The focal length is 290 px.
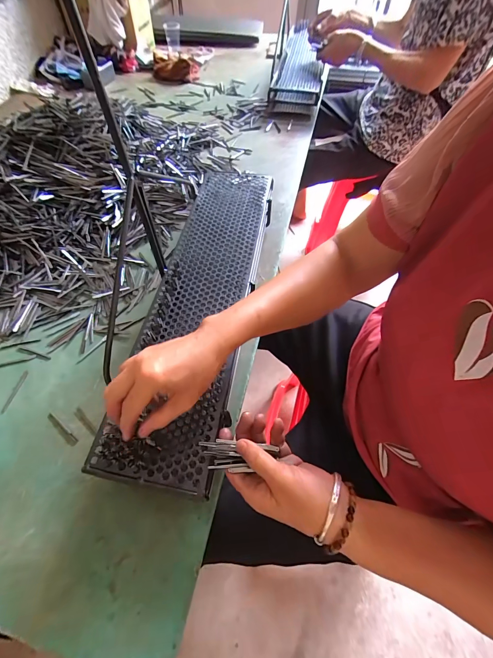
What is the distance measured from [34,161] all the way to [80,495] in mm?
678

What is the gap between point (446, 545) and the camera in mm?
265

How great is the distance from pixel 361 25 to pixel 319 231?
68.7cm

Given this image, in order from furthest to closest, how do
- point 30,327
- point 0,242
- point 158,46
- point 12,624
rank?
point 158,46 > point 0,242 > point 30,327 > point 12,624

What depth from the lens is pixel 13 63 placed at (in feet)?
3.307

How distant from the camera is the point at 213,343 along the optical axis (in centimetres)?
29.5

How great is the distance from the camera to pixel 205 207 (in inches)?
22.45

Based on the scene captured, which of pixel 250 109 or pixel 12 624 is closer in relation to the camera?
pixel 12 624

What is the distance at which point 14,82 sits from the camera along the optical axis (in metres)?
1.025

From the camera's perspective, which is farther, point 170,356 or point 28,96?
point 28,96

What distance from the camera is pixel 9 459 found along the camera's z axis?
382 mm

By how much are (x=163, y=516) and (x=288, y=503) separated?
18.5cm

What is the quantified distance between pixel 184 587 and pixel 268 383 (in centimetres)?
80.6

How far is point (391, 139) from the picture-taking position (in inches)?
36.18

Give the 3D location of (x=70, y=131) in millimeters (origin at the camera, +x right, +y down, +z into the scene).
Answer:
(-393, -439, 613)

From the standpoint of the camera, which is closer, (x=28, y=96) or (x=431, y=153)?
(x=431, y=153)

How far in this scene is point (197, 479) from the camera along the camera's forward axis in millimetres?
316

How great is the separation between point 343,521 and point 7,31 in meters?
1.729

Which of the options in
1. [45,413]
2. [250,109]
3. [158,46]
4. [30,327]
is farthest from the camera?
[158,46]

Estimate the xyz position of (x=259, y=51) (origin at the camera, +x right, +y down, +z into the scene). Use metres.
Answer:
(0.053, -1.250, 1.294)

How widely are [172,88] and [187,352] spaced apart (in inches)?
47.79

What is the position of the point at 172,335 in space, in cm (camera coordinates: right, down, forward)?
(-10.9, 0.8, 41.2)

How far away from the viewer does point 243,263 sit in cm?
49.5
